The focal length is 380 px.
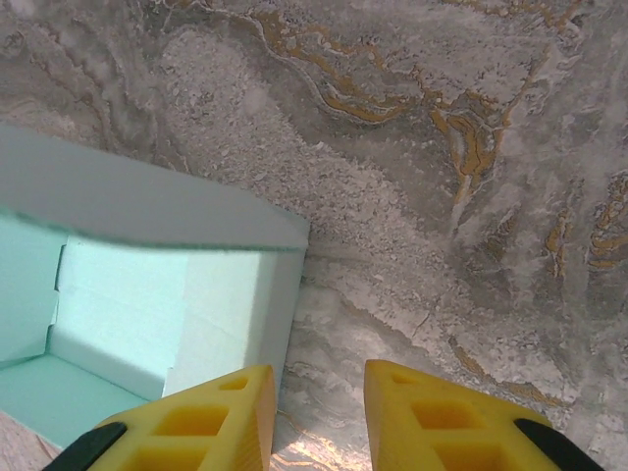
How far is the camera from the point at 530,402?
123mm

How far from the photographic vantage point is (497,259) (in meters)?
0.129

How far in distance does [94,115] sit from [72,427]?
159 millimetres

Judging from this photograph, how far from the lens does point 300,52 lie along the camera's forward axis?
0.163 meters

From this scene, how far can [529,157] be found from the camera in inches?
4.98

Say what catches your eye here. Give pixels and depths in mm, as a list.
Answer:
- box wall (231, 314): 132 mm

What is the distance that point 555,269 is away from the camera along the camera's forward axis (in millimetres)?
122

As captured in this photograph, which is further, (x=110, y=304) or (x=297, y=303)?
(x=110, y=304)

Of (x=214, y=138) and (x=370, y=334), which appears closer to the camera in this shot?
(x=370, y=334)

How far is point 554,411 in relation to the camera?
120 mm

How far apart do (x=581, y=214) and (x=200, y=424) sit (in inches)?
4.87

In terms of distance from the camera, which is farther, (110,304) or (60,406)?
(110,304)

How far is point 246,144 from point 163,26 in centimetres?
8.5

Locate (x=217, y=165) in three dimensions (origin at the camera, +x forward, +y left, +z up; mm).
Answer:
(178, 45, 33)

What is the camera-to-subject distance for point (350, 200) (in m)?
0.151

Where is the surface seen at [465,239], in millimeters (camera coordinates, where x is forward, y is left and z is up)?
(133, -52, -1)

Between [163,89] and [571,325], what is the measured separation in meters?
0.202

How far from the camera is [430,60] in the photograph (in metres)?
0.141
